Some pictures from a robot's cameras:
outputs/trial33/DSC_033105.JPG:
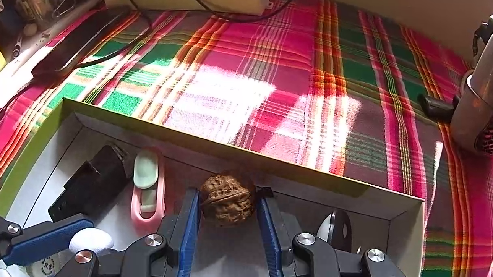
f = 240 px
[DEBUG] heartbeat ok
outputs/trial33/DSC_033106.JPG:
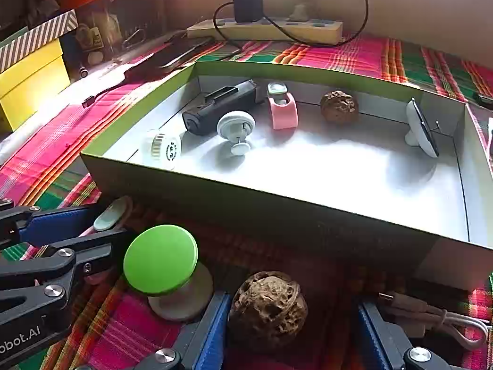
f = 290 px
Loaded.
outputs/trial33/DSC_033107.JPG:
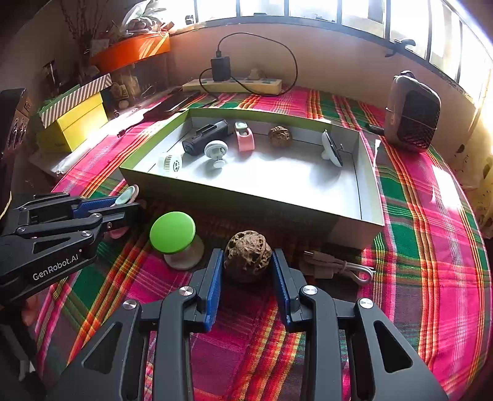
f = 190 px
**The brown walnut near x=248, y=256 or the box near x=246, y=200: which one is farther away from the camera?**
The box.

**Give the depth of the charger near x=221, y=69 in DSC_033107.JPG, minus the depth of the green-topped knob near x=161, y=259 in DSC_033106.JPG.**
27.5cm.

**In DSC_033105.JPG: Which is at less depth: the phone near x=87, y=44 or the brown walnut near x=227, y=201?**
The brown walnut.

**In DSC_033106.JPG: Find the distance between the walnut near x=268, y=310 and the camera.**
About 10.2cm.

